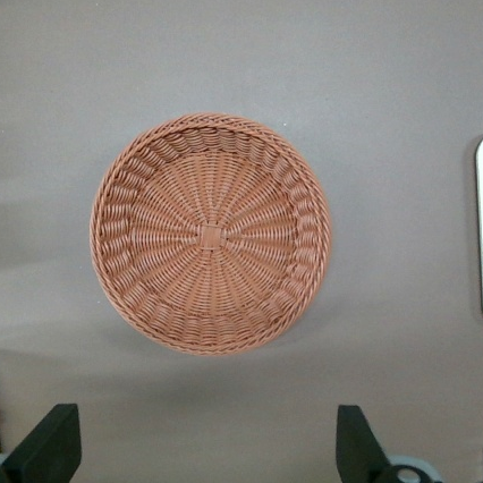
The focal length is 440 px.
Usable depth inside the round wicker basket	4.2cm
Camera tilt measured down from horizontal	86°
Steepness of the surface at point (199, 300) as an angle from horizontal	4°
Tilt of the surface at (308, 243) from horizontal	53°
